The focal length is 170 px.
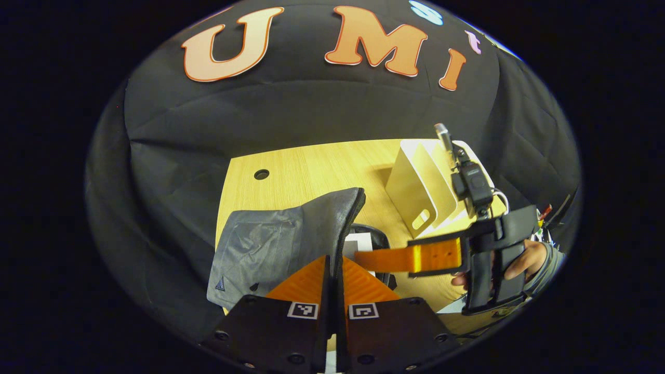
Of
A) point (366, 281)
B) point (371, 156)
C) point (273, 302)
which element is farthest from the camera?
point (371, 156)

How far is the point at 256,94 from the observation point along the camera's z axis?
1.386ft

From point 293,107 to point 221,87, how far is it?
0.931 feet

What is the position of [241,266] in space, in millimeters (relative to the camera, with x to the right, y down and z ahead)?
(-202, 190, 296)

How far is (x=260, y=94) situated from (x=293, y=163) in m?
0.32

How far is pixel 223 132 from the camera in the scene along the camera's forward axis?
0.50 m

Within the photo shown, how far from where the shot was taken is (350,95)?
0.52 m

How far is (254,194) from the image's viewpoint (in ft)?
1.65

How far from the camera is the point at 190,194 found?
58.1 centimetres

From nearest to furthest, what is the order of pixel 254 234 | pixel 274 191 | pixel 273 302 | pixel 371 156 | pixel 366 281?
pixel 273 302
pixel 366 281
pixel 254 234
pixel 274 191
pixel 371 156

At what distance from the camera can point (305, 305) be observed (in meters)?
0.06

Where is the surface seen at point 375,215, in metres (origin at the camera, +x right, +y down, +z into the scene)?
(0.127, 0.080, 0.470)

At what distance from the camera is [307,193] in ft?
1.69

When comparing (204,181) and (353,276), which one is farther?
(204,181)

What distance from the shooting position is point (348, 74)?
0.43m

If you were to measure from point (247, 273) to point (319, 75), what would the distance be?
66.1 centimetres

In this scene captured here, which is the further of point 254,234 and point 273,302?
point 254,234

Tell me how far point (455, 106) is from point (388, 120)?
1.213 ft

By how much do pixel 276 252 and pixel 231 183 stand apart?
0.36 metres

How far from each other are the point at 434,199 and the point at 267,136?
62.3cm

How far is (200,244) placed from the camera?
23.25 inches

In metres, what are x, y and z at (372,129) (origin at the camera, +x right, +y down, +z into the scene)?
(0.185, -0.320, 0.689)

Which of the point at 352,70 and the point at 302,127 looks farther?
the point at 302,127
